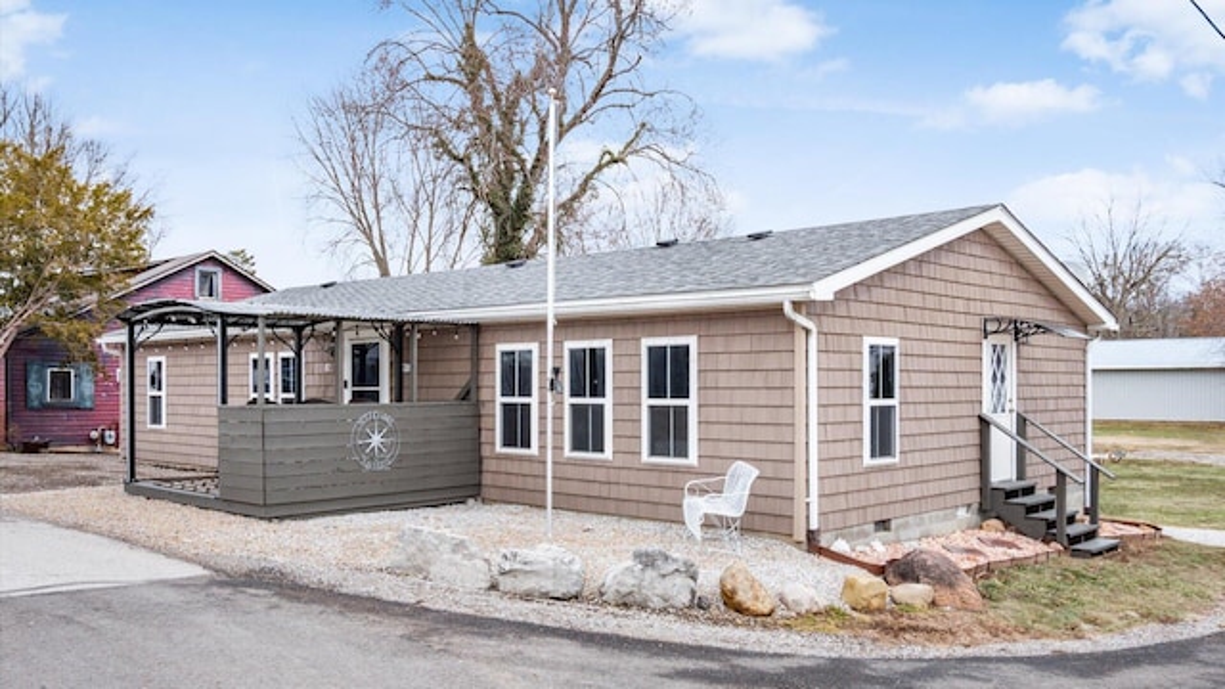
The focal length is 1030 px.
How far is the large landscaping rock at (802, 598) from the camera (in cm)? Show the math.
Edge pixels: (779, 591), (824, 609)
Physical span ≈ 35.0 cm
Span in pixels = sqrt((824 - 779)^2 + (609 - 591)^2) = 48 px
Distance from the camera = focal length * physical span / span in pixels = 1030 * 35.0 / 48 = 751.0 cm
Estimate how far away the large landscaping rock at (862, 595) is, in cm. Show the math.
Edge pixels: (840, 593), (888, 593)
Physical span ≈ 36.3 cm
Span in pixels = 888 - 840 = 48 px
Distance from the camera = focal length * physical span / span in pixels = 1030 * 36.3 / 48 = 778.9 cm
